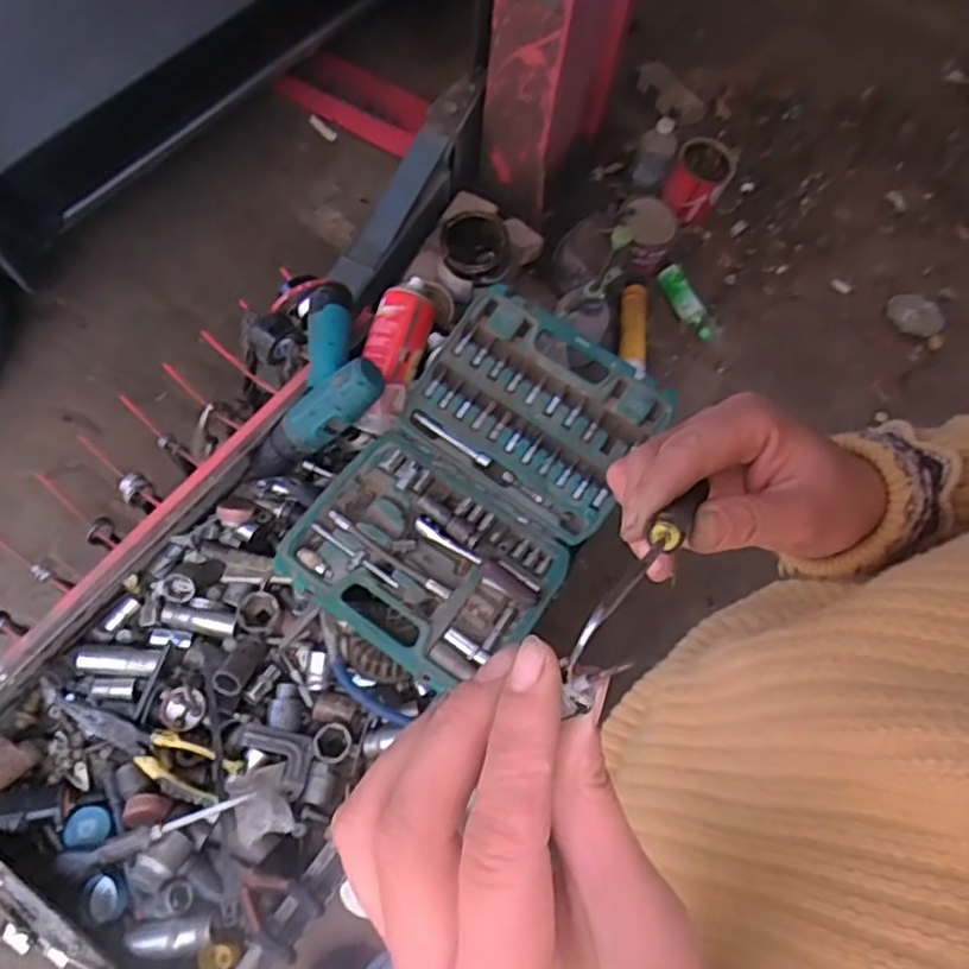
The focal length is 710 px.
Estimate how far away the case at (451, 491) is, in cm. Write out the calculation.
Edge pixels: (597, 344), (361, 637)
Real size ≈ 38.9 cm
Size in pixels = √((597 − 361)² + (637 − 344)²) = 376 px
Depth = focal length × real size / size in pixels = 710 × 38.9 / 376 = 73.5 cm
